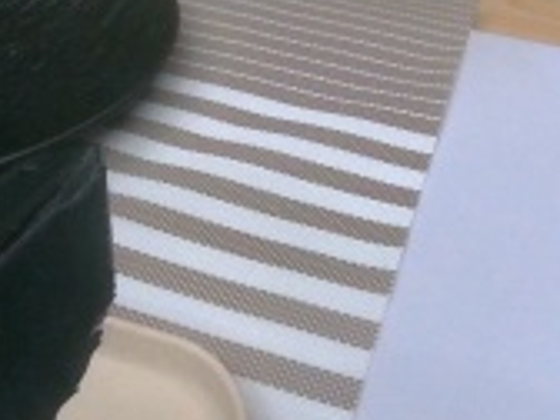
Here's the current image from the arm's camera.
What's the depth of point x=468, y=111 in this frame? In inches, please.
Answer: 13
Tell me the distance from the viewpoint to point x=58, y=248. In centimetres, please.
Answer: 8
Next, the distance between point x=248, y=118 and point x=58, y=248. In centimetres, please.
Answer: 25
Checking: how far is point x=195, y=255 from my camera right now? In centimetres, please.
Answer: 27
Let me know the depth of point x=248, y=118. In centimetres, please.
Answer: 32
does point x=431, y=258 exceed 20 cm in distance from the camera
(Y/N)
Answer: Y
